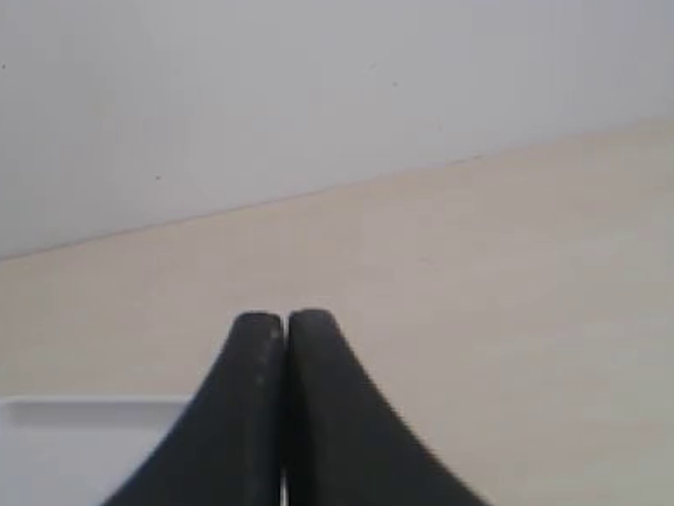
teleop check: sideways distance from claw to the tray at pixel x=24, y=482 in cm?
left 13.0
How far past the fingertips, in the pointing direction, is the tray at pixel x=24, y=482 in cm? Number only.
25.5
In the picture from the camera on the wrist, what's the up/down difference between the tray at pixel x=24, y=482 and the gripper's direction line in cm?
down 24.9
